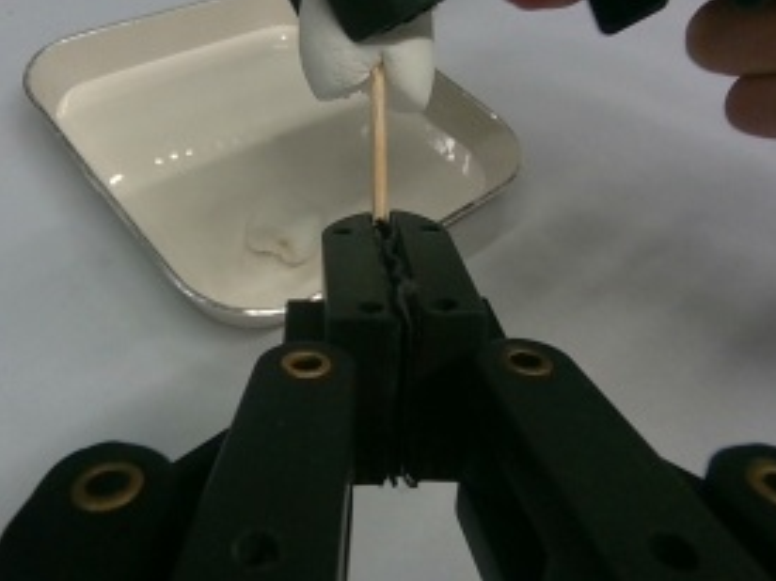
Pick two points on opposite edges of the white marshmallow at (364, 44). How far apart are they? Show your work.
Real size ≈ 2.9 cm
Edges: (301, 35), (433, 54)
Size in the image = √((433 - 301)² + (54 - 35)²) = 133 px
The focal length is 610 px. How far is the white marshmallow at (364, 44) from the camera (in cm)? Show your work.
Distance from the camera = focal length · real size / size in the image = 610 · 2.9 / 133 = 13.3 cm
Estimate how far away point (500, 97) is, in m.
0.29
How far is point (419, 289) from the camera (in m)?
0.09
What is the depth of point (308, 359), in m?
0.08
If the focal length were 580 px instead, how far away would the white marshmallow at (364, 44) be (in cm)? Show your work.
Distance from the camera = focal length · real size / size in the image = 580 · 2.9 / 133 = 12.6 cm
